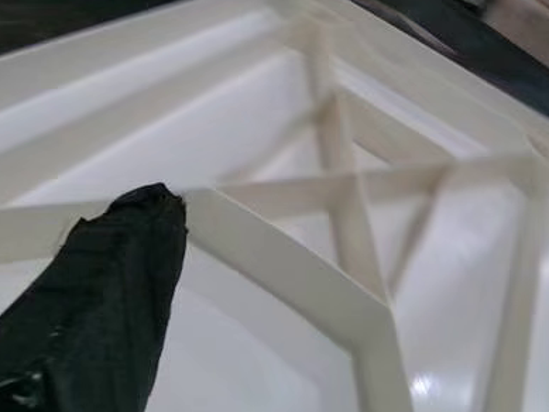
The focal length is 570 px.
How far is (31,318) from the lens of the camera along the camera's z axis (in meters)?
0.069

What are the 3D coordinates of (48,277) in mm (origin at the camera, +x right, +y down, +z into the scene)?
(-28, 9, 77)

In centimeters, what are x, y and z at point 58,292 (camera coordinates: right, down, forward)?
(-2.6, 1.0, 7.3)

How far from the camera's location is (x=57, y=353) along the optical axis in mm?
65

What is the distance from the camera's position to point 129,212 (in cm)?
9.2

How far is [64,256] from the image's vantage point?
0.081 meters

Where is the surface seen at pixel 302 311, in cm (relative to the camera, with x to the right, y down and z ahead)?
(1.1, 3.8, 21.7)

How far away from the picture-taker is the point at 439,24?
695 millimetres

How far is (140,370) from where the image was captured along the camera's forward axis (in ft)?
0.277

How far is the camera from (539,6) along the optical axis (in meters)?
0.880

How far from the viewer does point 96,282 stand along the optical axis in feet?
0.245

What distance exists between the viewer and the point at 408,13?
644 millimetres
